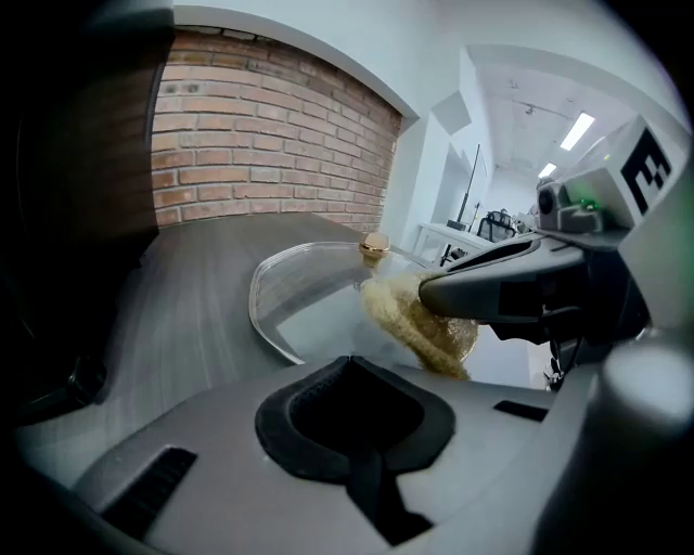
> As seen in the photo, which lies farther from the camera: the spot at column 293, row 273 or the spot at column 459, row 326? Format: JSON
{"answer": "spot at column 293, row 273"}
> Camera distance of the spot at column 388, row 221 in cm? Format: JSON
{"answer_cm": 107.0}
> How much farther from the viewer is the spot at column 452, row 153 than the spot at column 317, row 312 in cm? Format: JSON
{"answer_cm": 98.8}
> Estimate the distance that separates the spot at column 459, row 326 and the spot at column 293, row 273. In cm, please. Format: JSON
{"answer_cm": 20.8}
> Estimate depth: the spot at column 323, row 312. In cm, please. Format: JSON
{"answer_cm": 17.2}
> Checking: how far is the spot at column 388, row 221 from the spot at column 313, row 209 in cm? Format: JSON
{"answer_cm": 56.3}
